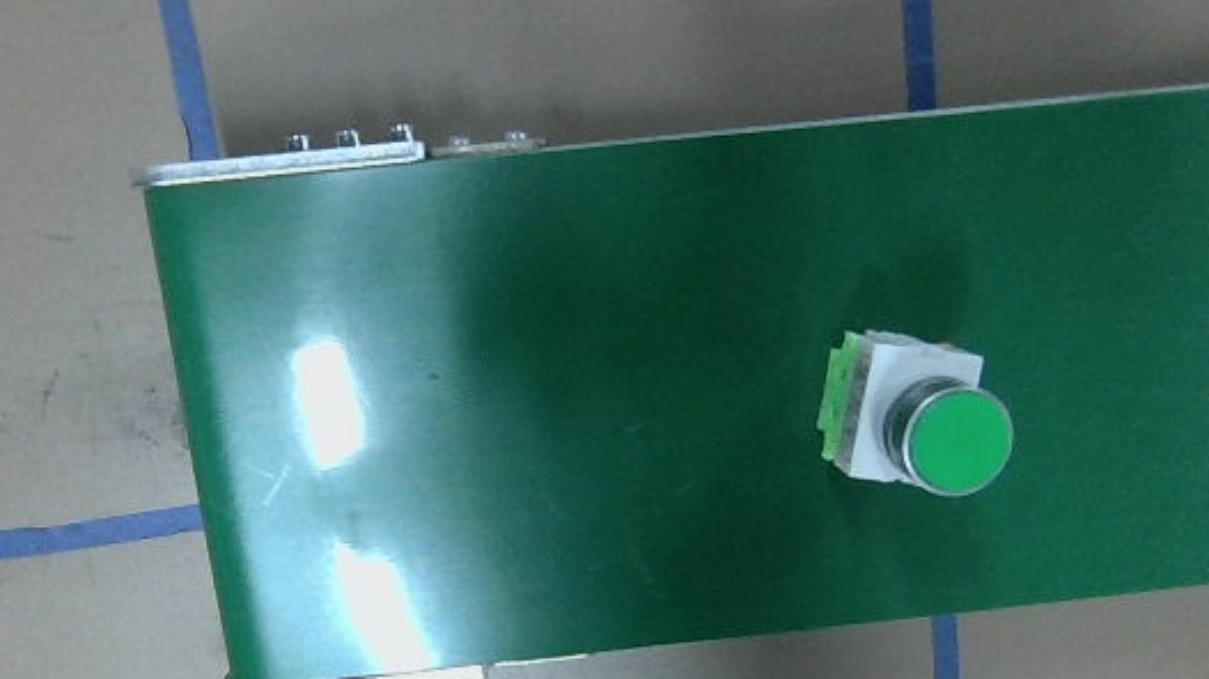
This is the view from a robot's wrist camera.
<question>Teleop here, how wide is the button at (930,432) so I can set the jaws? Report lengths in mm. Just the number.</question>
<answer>27</answer>
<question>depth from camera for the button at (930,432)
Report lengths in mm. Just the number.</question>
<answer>262</answer>
